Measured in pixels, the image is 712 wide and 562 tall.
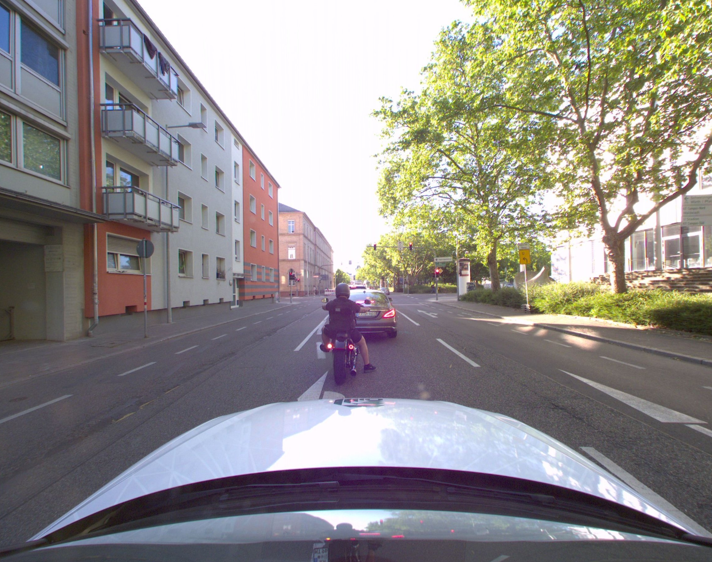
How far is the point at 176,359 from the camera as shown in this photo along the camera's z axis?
268 inches

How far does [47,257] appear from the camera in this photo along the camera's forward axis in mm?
8838

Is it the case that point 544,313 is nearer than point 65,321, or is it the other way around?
point 65,321

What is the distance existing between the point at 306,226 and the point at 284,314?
36016 millimetres

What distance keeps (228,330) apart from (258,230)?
16.0m

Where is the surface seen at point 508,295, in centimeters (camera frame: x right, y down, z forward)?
(896, 86, 1773)

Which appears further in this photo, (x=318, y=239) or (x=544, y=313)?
(x=318, y=239)

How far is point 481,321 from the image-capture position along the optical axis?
12836 millimetres

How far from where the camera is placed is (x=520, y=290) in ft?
54.1

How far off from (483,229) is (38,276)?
22264mm

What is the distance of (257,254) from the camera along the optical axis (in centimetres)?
2517

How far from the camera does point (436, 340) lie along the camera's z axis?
8345mm

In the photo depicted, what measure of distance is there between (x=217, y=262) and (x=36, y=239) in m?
10.1

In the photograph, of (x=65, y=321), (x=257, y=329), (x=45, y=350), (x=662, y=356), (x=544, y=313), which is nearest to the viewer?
(x=662, y=356)

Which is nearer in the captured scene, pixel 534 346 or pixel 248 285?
pixel 534 346

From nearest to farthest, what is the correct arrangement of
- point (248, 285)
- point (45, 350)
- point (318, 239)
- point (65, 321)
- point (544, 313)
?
point (45, 350) → point (65, 321) → point (544, 313) → point (248, 285) → point (318, 239)

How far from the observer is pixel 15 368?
6218mm

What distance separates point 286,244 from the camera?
4873 cm

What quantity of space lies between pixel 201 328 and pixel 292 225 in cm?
3893

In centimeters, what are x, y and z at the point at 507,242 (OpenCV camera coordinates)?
(1198, -303, 2378)

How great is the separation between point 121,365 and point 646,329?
14073 millimetres

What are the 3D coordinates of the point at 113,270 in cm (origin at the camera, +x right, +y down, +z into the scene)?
(-878, -37, 1080)

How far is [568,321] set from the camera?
11251mm
